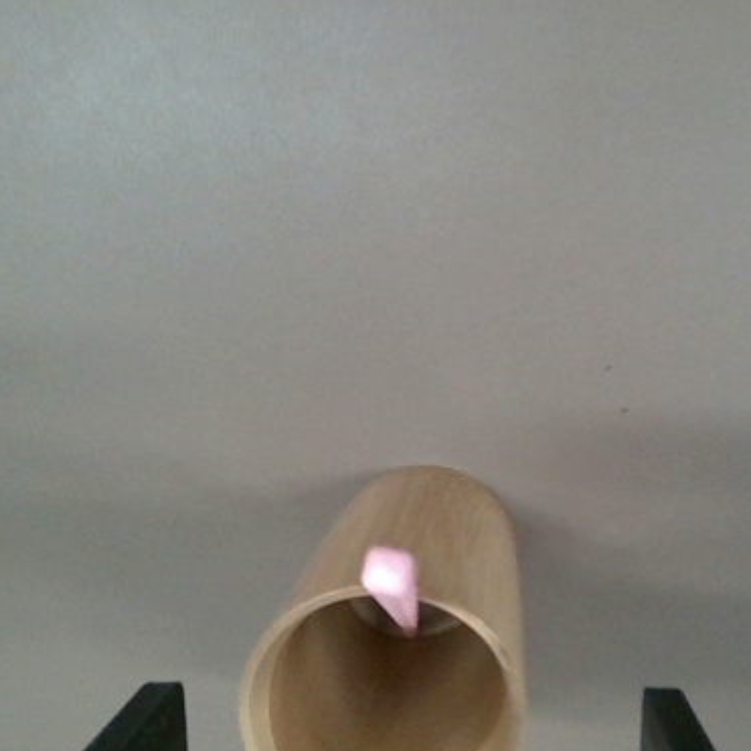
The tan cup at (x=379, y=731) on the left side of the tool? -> yes
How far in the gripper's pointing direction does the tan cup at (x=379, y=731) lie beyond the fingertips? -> 97 mm
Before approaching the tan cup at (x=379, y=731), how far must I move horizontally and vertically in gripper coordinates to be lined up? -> left: 20 mm, down: 58 mm
